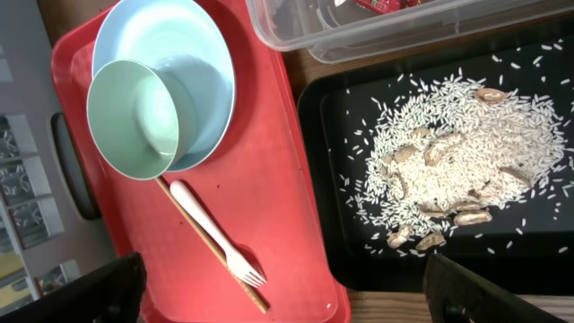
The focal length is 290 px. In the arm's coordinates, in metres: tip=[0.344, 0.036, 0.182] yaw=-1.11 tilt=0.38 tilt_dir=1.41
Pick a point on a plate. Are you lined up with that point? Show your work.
Plate: pixel (160, 32)
Spot straight below the gripper: (349, 158)
Offset right in the image ≈ -0.199 m
Offset up in the image ≈ 0.121 m
Image right, in the arm's axes = (cos(yaw), sin(yaw)) = (cos(-1.11), sin(-1.11)) = (0.445, -0.896)
Image up, in the arm's axes = (-sin(yaw), cos(yaw)) = (0.896, 0.445)
Move = offset right × image right + offset up × image up = -0.199 × (0.445, -0.896) + 0.121 × (0.896, 0.445) = (0.020, 0.232) m
Target = tip + move = (0.344, 0.036) + (0.020, 0.232) = (0.364, 0.268) m
Distance to move = √(0.020² + 0.232²) = 0.233 m
Lined up (within 0.02 m)? 0.233 ≥ 0.02, so no
